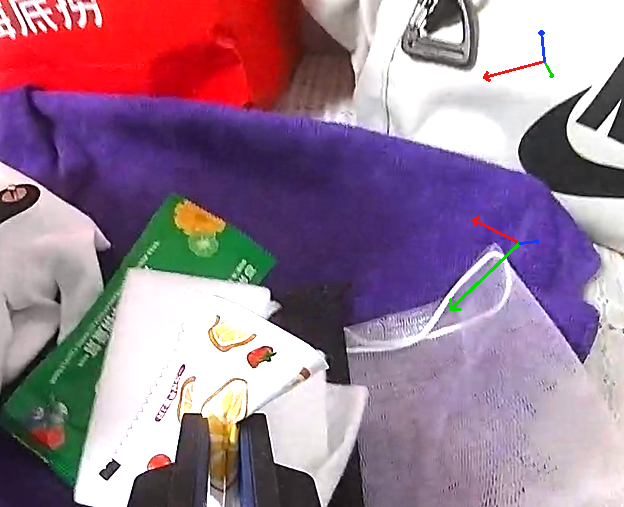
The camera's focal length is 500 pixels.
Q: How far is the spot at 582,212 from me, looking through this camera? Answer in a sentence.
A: By my estimate, the spot at 582,212 is 198 millimetres from the camera.
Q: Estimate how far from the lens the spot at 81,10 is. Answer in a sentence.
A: The depth of the spot at 81,10 is 209 millimetres.
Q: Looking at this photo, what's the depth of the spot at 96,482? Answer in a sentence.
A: By my estimate, the spot at 96,482 is 118 millimetres from the camera.
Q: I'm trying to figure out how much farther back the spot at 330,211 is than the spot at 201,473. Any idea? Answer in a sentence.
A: The range offset of the spot at 330,211 beyond the spot at 201,473 is 133 millimetres.
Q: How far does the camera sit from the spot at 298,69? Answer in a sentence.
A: The estimated depth of the spot at 298,69 from the camera is 314 millimetres.
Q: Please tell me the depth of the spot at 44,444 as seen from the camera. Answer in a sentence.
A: The spot at 44,444 has a depth from the camera of 153 millimetres.
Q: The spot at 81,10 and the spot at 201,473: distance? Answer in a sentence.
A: Measured in 3D, the distance from the spot at 81,10 to the spot at 201,473 is 225 millimetres.
